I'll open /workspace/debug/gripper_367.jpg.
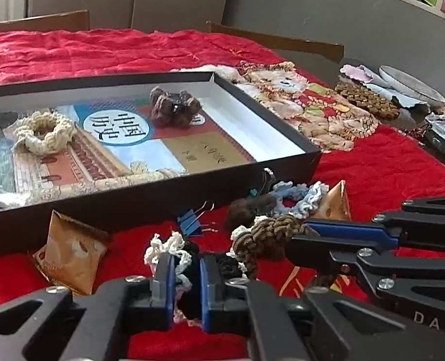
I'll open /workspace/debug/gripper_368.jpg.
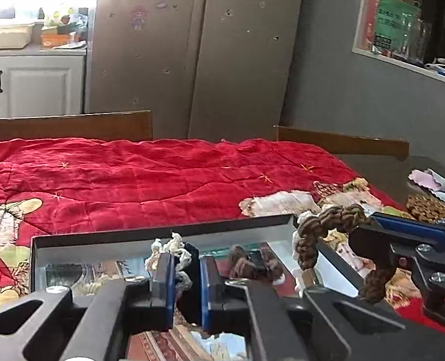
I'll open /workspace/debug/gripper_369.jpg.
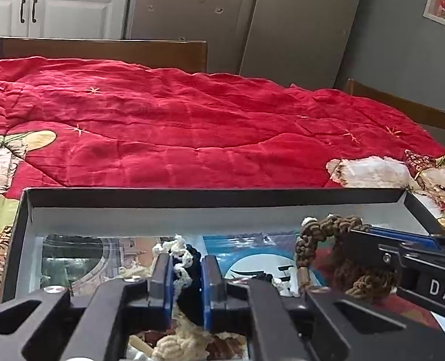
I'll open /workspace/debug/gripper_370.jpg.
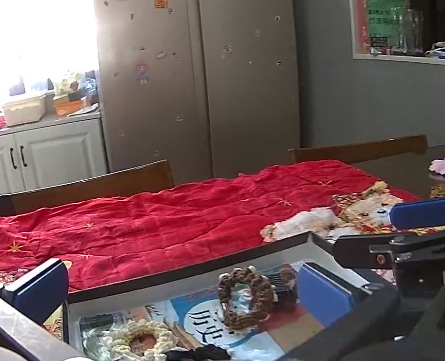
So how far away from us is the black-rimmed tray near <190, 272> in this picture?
I'd estimate 0.408 m.

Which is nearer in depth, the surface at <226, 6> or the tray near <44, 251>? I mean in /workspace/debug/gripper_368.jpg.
The tray near <44, 251> is nearer the lens.

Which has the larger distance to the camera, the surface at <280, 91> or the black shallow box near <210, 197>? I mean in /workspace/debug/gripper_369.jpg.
I'd go with the surface at <280, 91>.

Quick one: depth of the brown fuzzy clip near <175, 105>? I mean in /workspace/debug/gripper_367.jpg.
It's 0.393 m away.

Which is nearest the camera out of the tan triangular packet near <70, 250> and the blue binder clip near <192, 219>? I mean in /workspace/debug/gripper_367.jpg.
the tan triangular packet

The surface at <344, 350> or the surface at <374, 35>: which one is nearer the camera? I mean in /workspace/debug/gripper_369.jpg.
That's the surface at <344, 350>.

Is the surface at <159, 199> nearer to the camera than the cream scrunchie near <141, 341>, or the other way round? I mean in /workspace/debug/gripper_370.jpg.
The cream scrunchie near <141, 341> is closer to the camera.

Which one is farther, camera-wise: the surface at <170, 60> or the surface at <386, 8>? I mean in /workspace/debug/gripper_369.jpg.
I think the surface at <386, 8>.

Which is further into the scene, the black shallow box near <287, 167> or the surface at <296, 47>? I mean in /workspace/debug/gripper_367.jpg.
The surface at <296, 47>, I'd say.

